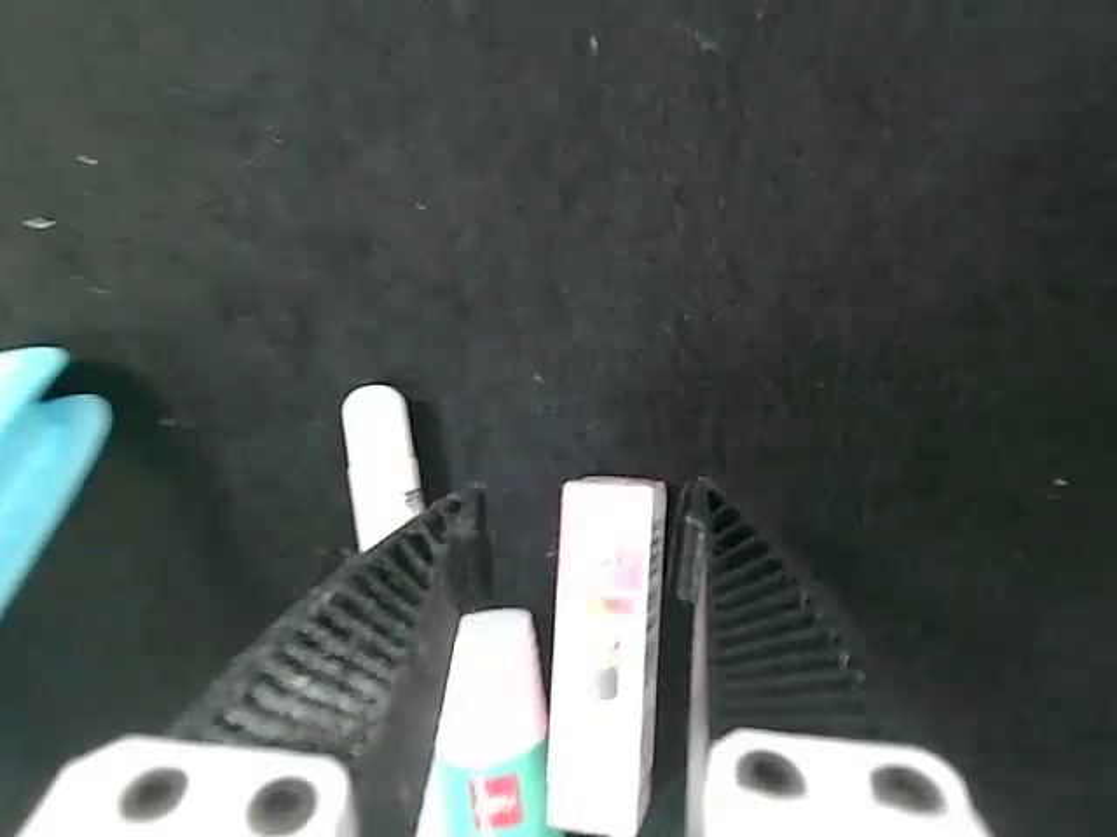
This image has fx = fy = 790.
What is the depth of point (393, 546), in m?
0.115
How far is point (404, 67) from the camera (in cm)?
16.9
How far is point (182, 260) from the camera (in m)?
0.186
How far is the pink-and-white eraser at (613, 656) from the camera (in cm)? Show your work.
True size ≈ 1.8 cm
Edges: (554, 654), (656, 659)
Size in pixels = √((656 - 554)² + (659 - 654)²) = 102 px
Distance from the camera = focal length × true size / size in pixels = 790 × 1.8 / 102 = 13.9 cm
